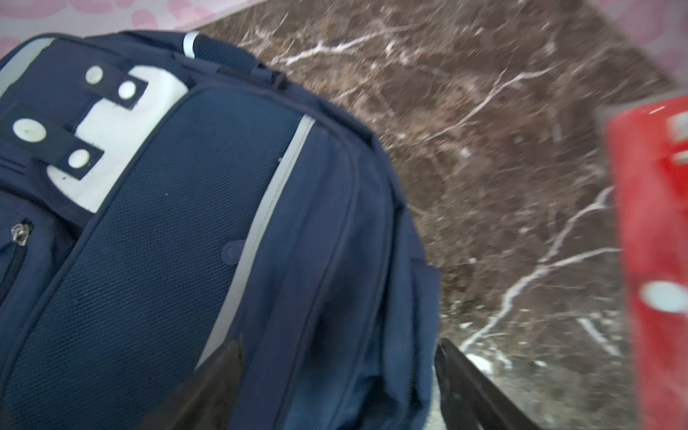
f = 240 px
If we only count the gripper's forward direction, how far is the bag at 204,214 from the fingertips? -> About 83 mm, forward only.
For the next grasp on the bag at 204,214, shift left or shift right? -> It's left for the bag at 204,214.
